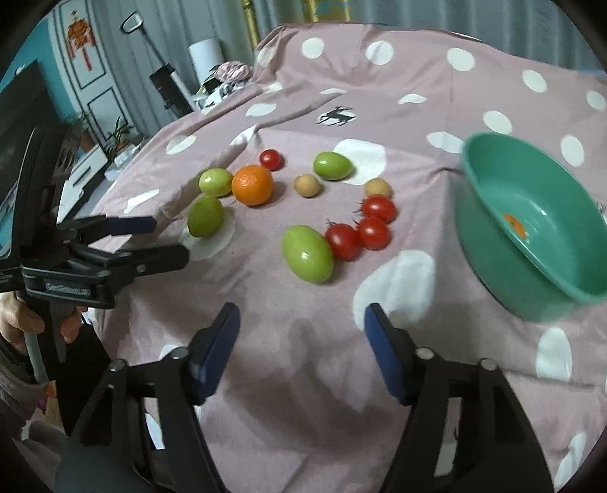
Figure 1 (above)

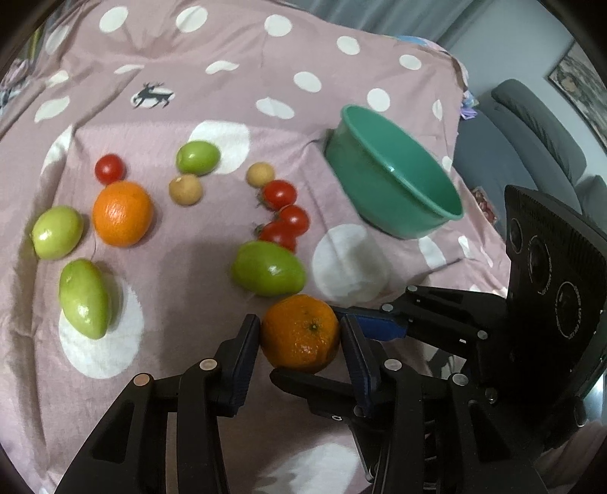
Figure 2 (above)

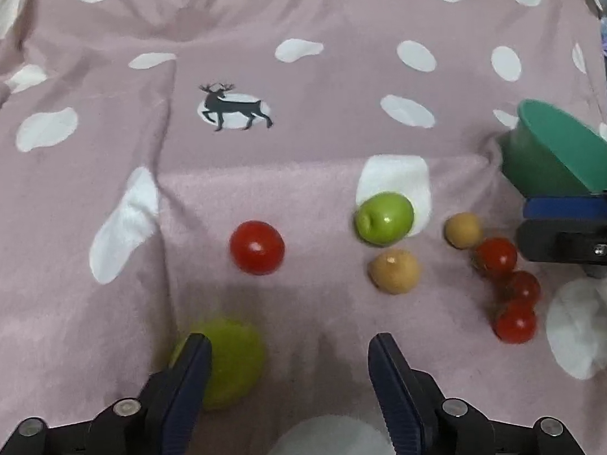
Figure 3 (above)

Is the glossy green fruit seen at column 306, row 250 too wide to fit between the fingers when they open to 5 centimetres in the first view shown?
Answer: no
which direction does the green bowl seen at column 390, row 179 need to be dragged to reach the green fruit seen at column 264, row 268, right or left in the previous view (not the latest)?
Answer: left
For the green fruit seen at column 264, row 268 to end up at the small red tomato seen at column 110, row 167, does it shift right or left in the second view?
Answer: left
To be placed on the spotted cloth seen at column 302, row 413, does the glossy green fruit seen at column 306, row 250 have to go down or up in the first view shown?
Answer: down
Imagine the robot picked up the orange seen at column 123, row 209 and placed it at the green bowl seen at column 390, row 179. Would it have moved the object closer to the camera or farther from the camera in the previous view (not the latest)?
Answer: farther
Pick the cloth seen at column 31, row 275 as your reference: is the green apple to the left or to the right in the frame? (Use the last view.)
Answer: right
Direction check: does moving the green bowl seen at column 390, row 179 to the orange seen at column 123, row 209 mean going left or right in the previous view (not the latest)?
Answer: left
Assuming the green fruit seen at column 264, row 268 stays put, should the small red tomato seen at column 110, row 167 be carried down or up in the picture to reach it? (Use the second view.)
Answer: down
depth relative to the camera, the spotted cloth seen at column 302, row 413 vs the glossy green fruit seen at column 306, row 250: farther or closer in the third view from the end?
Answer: closer
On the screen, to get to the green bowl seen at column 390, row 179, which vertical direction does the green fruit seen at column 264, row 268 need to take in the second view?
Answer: up
